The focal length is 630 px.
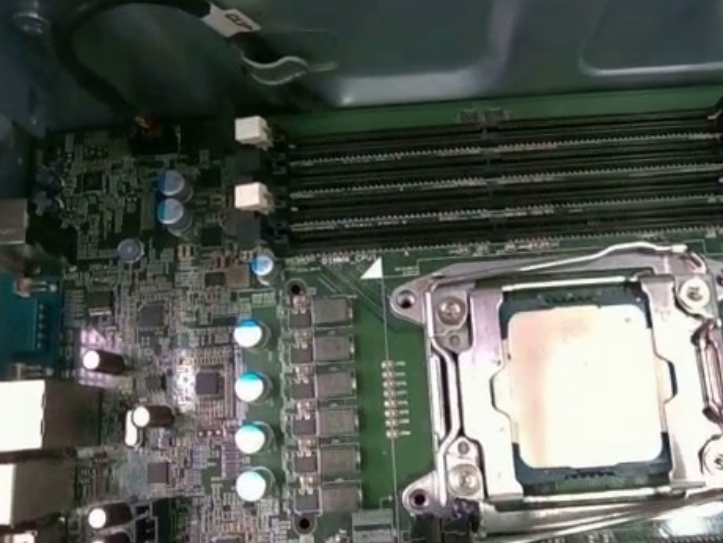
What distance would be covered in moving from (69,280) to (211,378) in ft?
0.178

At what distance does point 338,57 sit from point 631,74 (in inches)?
3.53

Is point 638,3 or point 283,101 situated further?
point 283,101

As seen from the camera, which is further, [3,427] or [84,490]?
[84,490]

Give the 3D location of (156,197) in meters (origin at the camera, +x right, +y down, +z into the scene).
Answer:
(-0.063, -0.023, 0.199)

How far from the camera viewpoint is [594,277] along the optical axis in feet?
0.579

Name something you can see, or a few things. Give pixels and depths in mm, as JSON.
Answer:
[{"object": "cpu", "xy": [582, 386], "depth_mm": 166}, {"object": "green motherboard", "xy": [186, 307], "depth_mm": 190}, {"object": "silvery square metal-framed socket", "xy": [453, 386], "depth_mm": 172}]

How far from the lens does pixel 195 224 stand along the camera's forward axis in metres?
0.196

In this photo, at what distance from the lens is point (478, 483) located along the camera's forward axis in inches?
6.49

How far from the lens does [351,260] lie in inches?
7.45

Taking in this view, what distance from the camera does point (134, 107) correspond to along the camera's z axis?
0.185 meters

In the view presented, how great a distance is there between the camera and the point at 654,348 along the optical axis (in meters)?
0.168

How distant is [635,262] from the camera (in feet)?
0.584

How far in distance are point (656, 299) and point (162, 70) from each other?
15.3cm

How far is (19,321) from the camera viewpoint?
184 mm

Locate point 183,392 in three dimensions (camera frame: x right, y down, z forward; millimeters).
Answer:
(-52, 35, 184)

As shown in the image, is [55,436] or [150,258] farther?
[150,258]

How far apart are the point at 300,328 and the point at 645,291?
10.0cm
